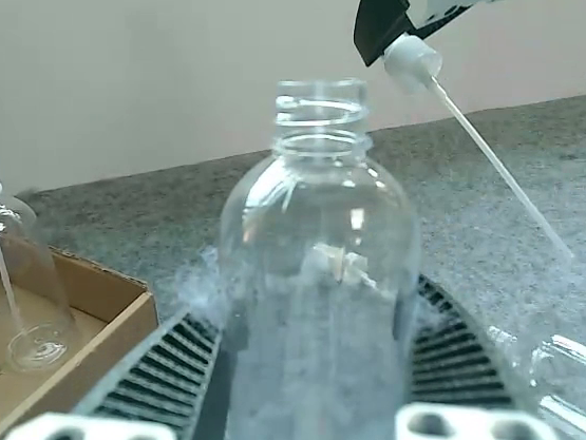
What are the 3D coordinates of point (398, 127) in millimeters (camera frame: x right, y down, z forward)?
(114, -101, 521)

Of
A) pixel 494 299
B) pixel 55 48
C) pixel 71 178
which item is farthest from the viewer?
pixel 71 178

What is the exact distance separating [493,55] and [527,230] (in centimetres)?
25.5

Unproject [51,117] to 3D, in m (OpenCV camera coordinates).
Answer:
(-0.201, -0.085, 0.389)

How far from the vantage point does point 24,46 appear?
0.358m

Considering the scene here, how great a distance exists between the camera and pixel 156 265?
12.94 inches

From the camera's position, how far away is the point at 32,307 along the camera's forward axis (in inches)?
10.29

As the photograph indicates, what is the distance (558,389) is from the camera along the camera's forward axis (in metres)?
0.244

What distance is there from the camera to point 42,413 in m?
0.195

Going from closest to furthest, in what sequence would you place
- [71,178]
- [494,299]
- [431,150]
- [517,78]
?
[494,299] → [71,178] → [431,150] → [517,78]

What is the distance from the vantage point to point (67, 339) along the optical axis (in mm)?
268

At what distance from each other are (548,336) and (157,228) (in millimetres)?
271

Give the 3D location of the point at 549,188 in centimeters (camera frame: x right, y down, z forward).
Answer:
(21.7, -2.7, 41.3)

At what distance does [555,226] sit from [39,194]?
0.420 meters

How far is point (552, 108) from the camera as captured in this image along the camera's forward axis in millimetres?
565

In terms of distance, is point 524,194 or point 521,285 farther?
point 524,194

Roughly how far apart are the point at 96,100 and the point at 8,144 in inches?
3.12

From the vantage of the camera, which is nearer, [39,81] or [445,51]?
[39,81]

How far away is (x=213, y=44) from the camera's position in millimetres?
410

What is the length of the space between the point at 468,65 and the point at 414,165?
0.515 ft

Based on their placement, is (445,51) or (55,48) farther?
(445,51)

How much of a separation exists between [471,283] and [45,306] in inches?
10.29

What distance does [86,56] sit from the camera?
1.237ft
